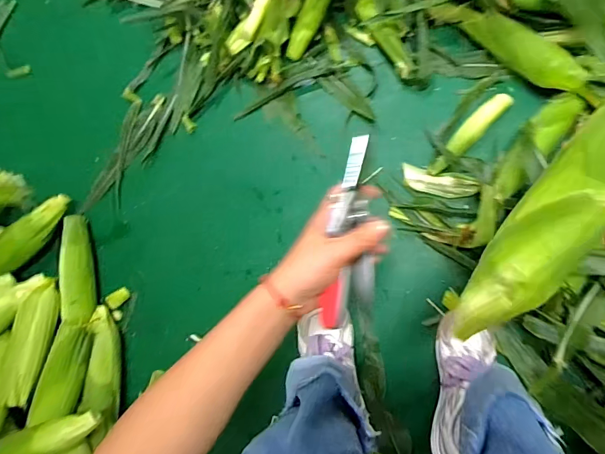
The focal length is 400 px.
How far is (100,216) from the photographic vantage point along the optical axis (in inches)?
33.17

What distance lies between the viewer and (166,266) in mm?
806

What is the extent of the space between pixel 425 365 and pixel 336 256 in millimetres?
414

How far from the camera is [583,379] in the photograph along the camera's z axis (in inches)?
23.53

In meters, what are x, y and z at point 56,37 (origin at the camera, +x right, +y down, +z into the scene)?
(-0.546, -0.431, 0.981)

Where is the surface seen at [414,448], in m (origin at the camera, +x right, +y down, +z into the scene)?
(0.187, 0.362, 0.653)

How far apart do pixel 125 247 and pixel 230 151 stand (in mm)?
272

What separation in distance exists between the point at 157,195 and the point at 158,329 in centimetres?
25.1

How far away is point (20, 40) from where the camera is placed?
927 millimetres

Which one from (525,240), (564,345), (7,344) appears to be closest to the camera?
(525,240)

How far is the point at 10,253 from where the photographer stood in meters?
0.841

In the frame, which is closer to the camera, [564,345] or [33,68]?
[564,345]

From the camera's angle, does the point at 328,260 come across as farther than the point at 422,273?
No

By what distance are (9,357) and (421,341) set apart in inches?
26.71

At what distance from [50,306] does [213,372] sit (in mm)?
535

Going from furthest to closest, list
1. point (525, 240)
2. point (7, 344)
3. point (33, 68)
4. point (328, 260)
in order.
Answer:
point (33, 68), point (7, 344), point (328, 260), point (525, 240)

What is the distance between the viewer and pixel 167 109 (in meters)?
0.831

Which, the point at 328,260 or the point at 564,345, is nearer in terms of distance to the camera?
the point at 328,260

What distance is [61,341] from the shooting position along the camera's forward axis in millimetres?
733

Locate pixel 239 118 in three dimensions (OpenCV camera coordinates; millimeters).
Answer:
(-116, -211, 794)

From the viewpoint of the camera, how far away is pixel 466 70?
27.21 inches

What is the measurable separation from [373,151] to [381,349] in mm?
352

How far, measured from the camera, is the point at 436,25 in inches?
28.09
